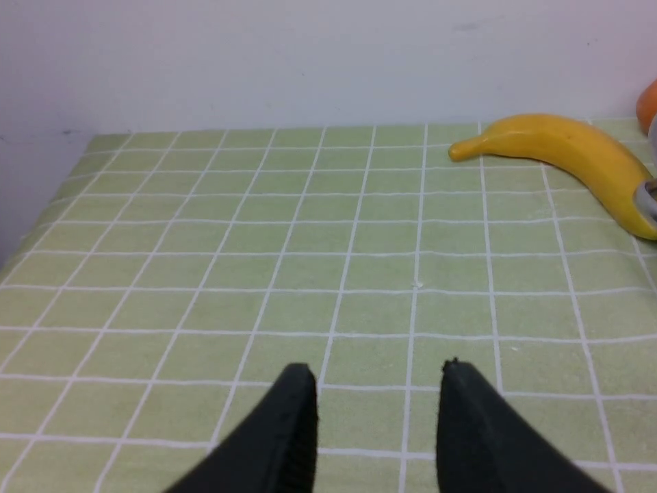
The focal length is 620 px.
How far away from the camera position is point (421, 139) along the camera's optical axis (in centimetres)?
54.4

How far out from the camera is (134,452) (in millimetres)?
302

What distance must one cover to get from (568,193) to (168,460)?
32.7cm

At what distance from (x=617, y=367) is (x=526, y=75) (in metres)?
0.302

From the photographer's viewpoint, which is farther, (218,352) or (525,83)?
(525,83)

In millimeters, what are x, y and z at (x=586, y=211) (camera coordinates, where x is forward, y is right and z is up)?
(429, 183, 25)

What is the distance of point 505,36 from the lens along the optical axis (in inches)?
20.05

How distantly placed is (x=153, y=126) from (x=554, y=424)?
0.461 meters

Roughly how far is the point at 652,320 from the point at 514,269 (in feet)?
0.275

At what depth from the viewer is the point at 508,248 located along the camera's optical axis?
15.87 inches

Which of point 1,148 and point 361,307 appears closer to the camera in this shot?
point 361,307

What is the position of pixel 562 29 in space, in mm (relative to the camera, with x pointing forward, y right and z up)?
(500, 191, 178)

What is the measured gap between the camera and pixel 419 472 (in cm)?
27.5

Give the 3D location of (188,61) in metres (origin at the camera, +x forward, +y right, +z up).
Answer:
(0.557, -0.123, 0.163)

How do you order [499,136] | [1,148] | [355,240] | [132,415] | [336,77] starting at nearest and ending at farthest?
[132,415], [355,240], [499,136], [336,77], [1,148]

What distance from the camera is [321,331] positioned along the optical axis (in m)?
0.357

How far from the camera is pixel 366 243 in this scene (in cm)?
42.3

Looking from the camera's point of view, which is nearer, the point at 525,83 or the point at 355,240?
the point at 355,240

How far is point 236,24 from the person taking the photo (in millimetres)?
531

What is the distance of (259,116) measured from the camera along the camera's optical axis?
0.583 meters

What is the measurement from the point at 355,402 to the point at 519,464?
0.784 feet

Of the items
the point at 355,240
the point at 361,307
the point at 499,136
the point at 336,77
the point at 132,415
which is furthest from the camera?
the point at 336,77

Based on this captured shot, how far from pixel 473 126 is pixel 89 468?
0.414 m
